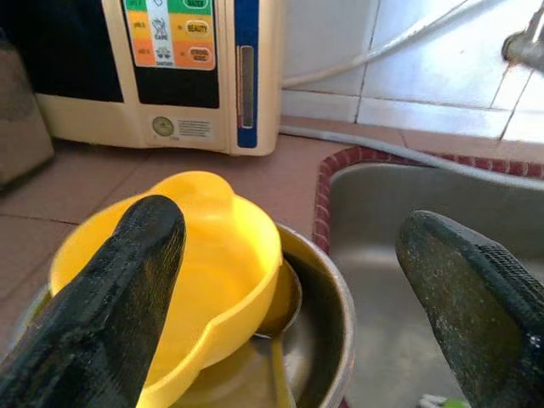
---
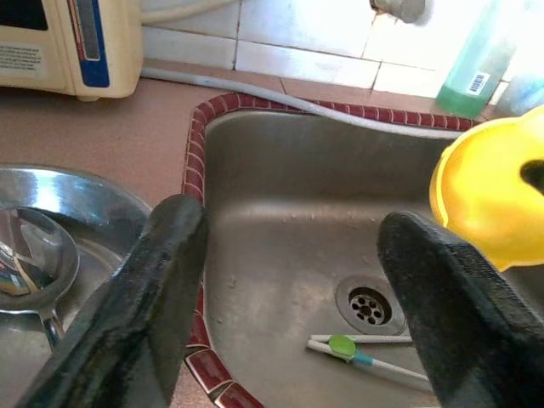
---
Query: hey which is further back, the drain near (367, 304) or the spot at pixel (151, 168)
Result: drain near (367, 304)
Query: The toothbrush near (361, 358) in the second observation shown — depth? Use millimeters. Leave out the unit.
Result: 343
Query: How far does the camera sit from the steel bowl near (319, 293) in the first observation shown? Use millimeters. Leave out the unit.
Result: 196
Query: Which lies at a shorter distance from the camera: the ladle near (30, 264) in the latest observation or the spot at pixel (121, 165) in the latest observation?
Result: ladle near (30, 264) in the latest observation
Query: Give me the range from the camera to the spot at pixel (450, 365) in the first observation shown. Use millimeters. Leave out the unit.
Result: 79
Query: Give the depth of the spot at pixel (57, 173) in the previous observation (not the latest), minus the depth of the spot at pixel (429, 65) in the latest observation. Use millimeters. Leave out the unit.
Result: -158
